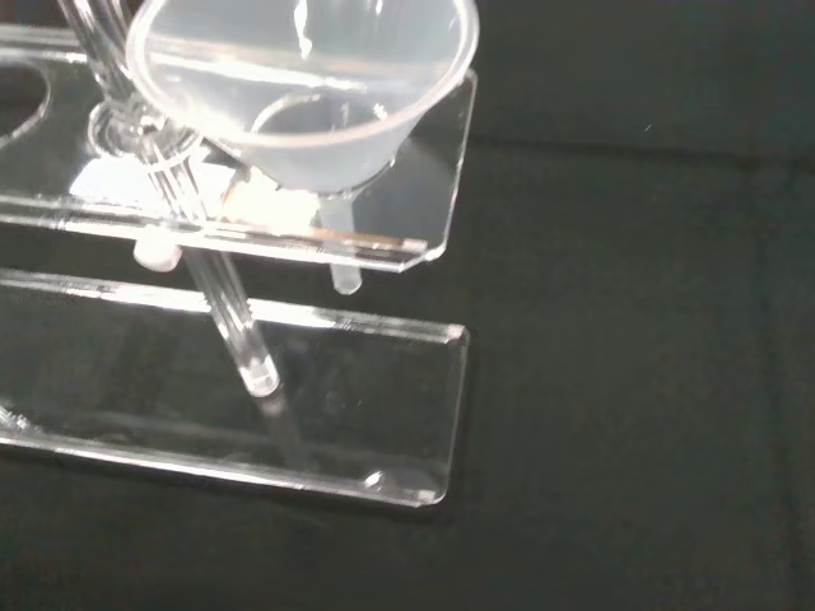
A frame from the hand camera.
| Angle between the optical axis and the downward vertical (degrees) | 33 |
